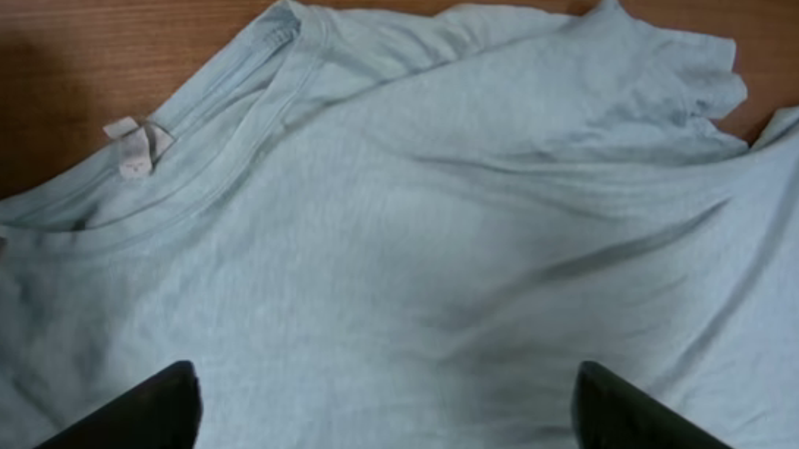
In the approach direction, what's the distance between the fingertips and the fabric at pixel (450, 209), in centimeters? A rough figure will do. Approx. 21 centimeters.
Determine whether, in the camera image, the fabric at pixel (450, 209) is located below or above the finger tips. The fabric at pixel (450, 209) appears above the finger tips in the camera image.
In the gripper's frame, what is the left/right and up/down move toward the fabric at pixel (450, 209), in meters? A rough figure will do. Shift 0.04 meters to the right and 0.06 meters down.
